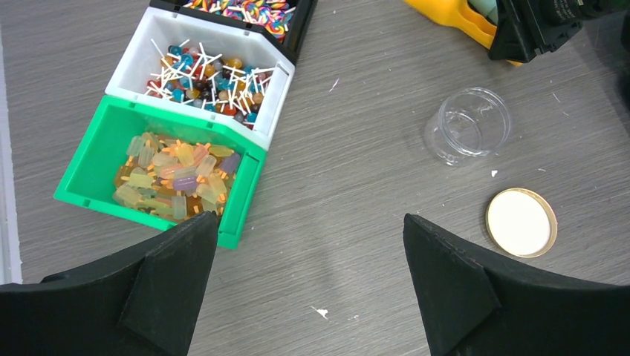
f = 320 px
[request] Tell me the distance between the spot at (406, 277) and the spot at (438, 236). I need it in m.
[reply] 0.29 m
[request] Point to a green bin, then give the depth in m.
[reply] (82, 186), 0.33 m
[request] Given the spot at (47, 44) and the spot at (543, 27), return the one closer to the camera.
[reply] the spot at (543, 27)
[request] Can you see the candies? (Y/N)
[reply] Y
